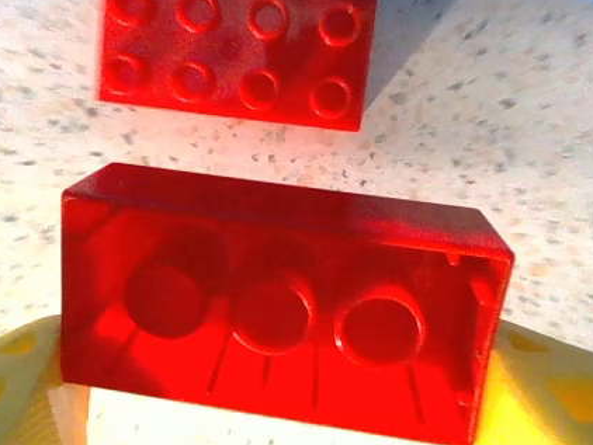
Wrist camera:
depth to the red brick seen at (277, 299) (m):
0.08
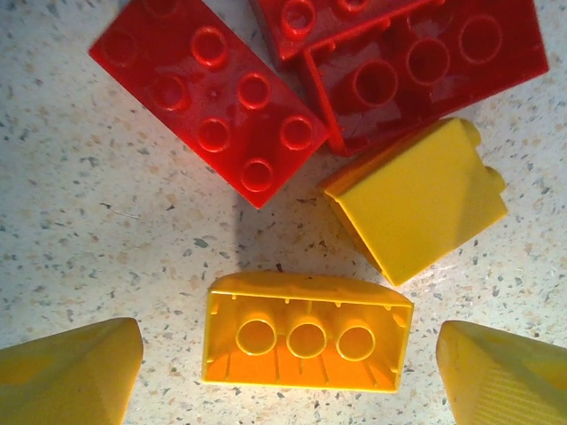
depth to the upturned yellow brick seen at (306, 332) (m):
0.11
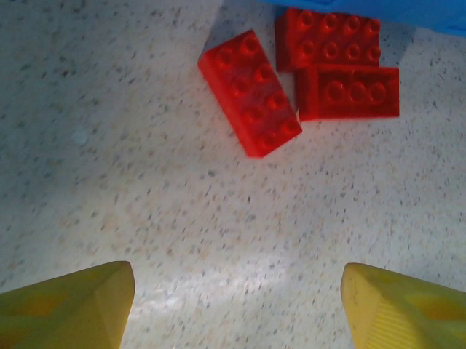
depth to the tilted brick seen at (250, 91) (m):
0.15
